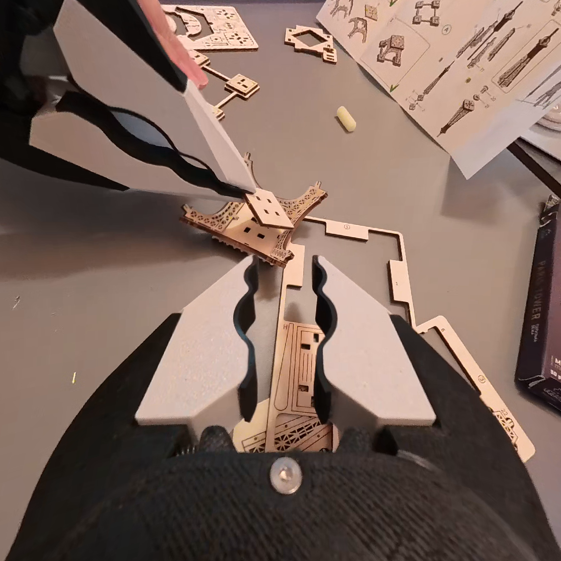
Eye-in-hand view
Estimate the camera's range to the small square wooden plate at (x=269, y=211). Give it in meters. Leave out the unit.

0.172

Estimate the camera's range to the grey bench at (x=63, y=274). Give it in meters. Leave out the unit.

0.166

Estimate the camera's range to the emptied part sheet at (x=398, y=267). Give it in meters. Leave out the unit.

0.200

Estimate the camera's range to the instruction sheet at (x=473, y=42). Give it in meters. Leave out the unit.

0.255

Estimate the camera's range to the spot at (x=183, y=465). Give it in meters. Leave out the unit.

0.051

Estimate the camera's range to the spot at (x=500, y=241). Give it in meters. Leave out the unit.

0.234

